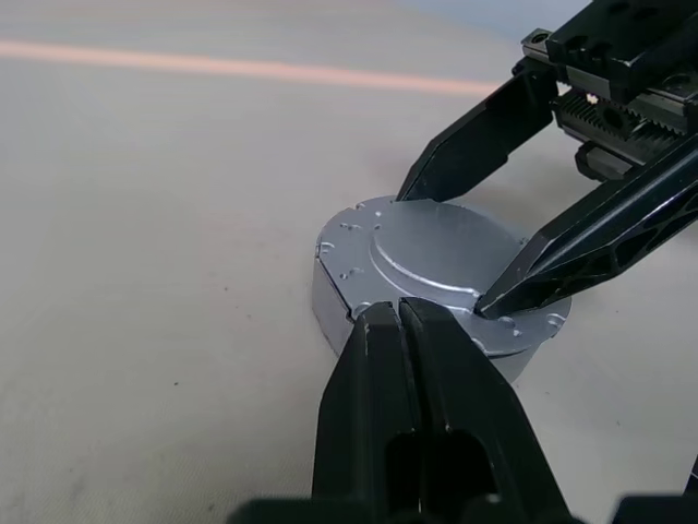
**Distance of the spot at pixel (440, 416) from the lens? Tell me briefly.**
The distance from the camera to the spot at pixel (440, 416) is 6.2 cm.

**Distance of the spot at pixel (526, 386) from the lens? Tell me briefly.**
The distance from the camera to the spot at pixel (526, 386) is 15.3 cm.

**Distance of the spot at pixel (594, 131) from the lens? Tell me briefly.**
The distance from the camera to the spot at pixel (594, 131) is 15.2 cm.

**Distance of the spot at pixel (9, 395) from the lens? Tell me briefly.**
The distance from the camera to the spot at pixel (9, 395) is 12.9 cm.

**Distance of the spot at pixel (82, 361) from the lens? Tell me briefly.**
The distance from the camera to the spot at pixel (82, 361) is 14.0 cm.

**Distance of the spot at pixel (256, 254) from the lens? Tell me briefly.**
The distance from the camera to the spot at pixel (256, 254) is 18.6 cm.

